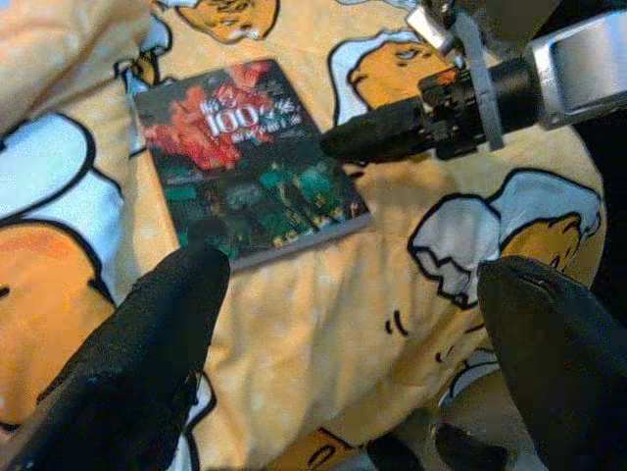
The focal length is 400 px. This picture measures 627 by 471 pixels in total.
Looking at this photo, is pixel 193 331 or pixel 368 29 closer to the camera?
pixel 193 331

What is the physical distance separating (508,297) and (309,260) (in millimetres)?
225

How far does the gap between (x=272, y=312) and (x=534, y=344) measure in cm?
23.4

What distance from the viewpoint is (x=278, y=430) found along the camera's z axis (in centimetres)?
30.0

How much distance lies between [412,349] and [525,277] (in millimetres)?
322

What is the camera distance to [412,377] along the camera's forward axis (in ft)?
1.465

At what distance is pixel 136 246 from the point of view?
10.98 inches

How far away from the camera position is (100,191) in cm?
27.2

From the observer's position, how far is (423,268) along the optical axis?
35.1cm

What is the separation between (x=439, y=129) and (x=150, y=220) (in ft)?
0.688

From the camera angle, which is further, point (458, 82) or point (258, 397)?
point (258, 397)

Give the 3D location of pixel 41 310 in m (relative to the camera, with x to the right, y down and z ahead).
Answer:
(-0.159, 0.041, 0.232)

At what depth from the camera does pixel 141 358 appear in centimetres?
6.2

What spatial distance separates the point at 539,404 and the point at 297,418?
0.262m

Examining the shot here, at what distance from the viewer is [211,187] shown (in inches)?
12.42

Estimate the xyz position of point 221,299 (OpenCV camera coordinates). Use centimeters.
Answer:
(-2.3, 1.5, 10.0)

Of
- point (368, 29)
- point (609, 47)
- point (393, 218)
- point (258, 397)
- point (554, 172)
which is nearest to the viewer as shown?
point (609, 47)

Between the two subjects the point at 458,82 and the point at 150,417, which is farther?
the point at 458,82

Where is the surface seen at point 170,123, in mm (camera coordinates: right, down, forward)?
(-126, -101, 347)

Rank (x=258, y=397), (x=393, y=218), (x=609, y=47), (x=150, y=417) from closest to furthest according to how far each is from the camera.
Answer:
(x=150, y=417), (x=609, y=47), (x=258, y=397), (x=393, y=218)

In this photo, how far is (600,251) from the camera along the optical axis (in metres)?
0.497

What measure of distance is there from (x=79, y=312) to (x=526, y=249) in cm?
39.6

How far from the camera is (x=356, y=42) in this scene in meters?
0.451
